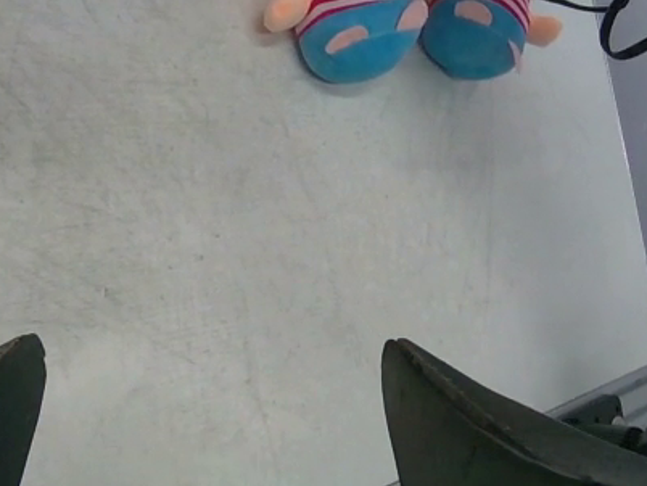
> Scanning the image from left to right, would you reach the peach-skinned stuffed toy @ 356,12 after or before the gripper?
after
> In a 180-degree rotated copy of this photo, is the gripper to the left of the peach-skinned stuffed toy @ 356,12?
no
